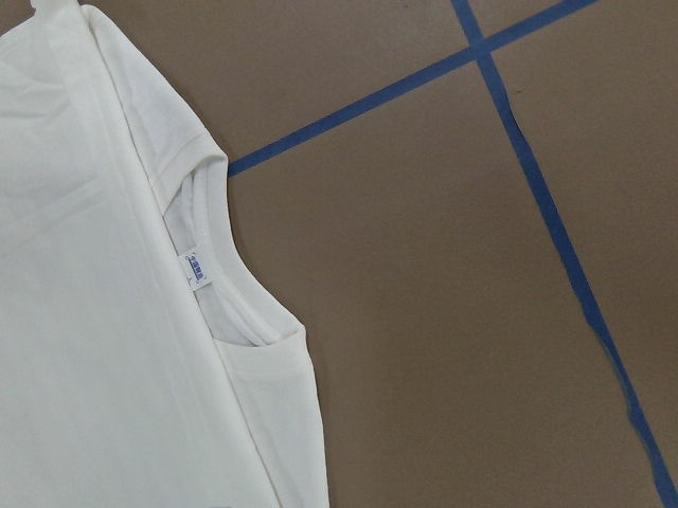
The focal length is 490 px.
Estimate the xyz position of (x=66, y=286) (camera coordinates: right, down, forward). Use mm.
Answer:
(-226, 28, 404)

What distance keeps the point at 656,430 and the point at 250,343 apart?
269 mm

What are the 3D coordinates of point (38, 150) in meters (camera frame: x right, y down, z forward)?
(-0.257, -0.087, 0.417)

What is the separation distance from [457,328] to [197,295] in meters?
0.192

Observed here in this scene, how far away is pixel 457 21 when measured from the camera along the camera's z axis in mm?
333

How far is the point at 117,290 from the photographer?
0.391 metres

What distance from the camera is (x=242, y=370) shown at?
361mm

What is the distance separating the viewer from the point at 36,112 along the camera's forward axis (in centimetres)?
41.9

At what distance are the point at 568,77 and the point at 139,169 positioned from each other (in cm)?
31.9

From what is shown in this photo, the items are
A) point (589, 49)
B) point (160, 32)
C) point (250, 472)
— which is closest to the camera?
point (589, 49)

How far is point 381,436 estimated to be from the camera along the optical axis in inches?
13.31

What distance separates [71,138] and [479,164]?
33.0 centimetres

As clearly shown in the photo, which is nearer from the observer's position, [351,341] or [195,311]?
[351,341]

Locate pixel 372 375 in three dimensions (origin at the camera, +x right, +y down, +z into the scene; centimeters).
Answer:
(2.2, 8.6, 34.1)

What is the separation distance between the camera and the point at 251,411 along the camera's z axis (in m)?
0.357

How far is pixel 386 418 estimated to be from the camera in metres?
0.338

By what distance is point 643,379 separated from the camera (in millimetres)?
299

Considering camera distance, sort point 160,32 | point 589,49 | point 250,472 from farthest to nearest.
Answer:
point 160,32 → point 250,472 → point 589,49

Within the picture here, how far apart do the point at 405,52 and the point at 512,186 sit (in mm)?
119

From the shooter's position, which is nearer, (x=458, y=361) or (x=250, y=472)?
(x=458, y=361)

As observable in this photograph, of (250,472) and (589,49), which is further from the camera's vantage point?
(250,472)

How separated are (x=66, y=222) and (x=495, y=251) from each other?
341 mm

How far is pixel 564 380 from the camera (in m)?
0.310
